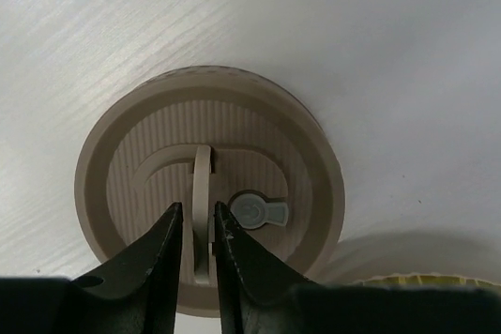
[request] how far forward along the gripper's pointing direction is the beige lid at (121, 174) relative to the finger tips
No need to be exact.
[reply] 17 mm
[request] Should you shift left or right to be lined up with the beige lid at (121, 174)?
(A) left
(B) right
[reply] A
